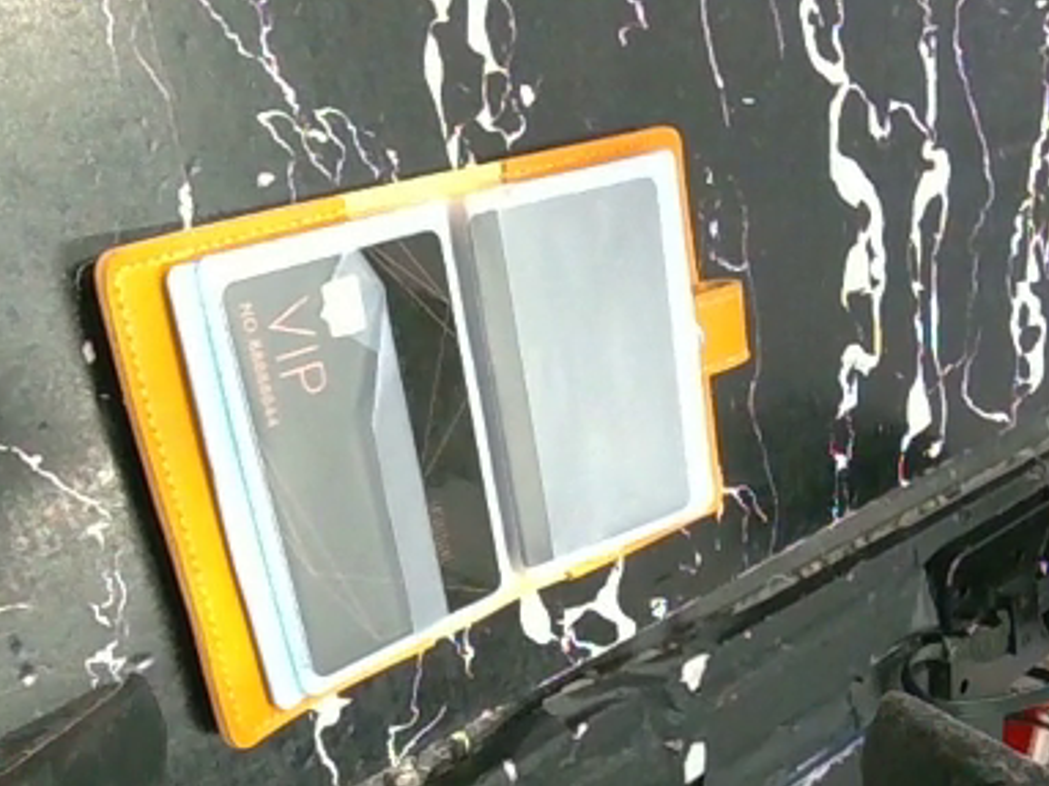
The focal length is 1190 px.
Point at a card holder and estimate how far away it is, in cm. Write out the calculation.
Location: (425, 351)
Endpoints: (386, 187), (507, 603)
Apparent span = sqrt((507 - 386)**2 + (603 - 187)**2) = 433 px
Physical span ~ 10.0 cm
Distance from the camera = focal length * physical span / apparent span = 1190 * 10.0 / 433 = 27.5 cm
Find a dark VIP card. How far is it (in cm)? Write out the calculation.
Location: (343, 330)
Endpoints: (329, 259), (415, 630)
Apparent span = sqrt((415 - 329)**2 + (630 - 259)**2) = 381 px
Physical span ~ 8.3 cm
Distance from the camera = focal length * physical span / apparent span = 1190 * 8.3 / 381 = 25.9 cm
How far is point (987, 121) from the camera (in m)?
0.402
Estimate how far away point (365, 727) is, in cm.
28.0
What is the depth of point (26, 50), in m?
0.204
